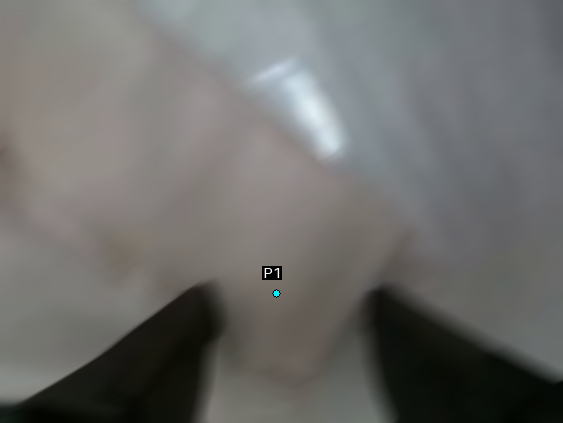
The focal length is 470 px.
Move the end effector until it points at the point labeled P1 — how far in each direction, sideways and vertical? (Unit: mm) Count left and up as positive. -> [3, 6]
